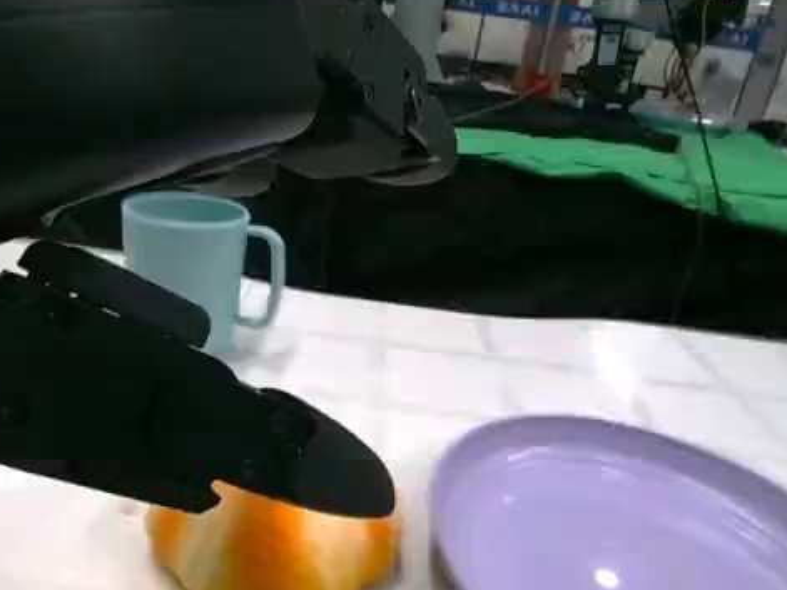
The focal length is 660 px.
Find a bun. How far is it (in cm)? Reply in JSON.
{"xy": [273, 555], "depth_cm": 23.8}
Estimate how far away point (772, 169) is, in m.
1.005
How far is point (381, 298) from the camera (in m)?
0.858
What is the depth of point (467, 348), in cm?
51.4
